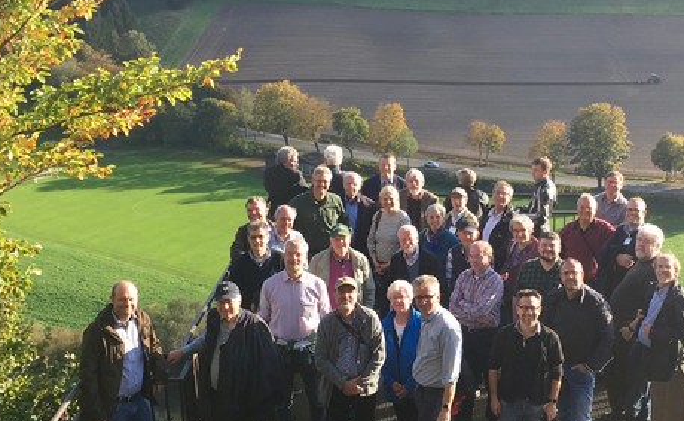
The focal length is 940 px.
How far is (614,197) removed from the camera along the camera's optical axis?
9278 mm

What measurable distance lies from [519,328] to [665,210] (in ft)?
182

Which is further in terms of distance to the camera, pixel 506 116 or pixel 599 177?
pixel 506 116

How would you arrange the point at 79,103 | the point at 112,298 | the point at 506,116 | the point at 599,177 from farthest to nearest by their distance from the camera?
1. the point at 506,116
2. the point at 599,177
3. the point at 79,103
4. the point at 112,298

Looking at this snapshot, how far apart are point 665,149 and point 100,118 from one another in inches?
2465

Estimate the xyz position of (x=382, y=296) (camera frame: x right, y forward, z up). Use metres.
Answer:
(0.39, 8.89, -0.82)

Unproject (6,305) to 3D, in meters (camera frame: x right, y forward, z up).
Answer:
(-4.56, 12.59, -1.29)

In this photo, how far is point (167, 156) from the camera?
71.3m

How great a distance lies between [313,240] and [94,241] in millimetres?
49521

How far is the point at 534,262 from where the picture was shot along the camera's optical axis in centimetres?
753

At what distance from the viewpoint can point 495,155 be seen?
242 ft

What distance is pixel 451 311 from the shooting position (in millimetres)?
7729

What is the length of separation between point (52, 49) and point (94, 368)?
11.6 feet

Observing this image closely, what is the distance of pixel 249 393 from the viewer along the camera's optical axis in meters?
6.57

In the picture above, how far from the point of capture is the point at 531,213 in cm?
988

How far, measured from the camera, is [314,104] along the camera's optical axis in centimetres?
7602

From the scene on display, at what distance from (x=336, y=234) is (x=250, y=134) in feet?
231

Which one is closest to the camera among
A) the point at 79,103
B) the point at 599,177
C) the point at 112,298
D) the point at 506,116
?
the point at 112,298

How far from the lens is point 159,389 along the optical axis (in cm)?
671

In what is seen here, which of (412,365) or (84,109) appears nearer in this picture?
(412,365)

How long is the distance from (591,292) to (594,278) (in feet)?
5.55

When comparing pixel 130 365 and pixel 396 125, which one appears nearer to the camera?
pixel 130 365

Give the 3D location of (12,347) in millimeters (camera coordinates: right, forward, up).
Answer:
(-4218, 11831, -1750)
